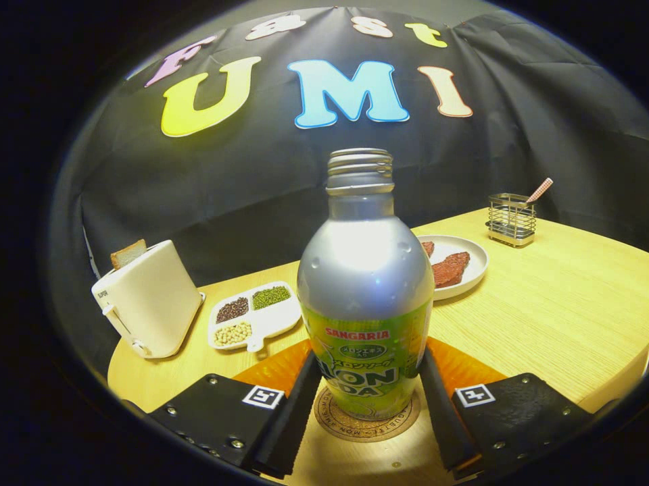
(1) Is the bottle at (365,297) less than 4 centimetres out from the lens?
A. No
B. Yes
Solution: A
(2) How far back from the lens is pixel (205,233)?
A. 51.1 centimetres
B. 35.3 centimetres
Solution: A
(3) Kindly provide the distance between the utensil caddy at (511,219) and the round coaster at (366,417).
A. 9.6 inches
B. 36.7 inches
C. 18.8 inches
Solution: C
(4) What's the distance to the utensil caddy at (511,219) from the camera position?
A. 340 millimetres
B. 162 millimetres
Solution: A
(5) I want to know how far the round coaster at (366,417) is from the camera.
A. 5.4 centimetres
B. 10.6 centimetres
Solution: B
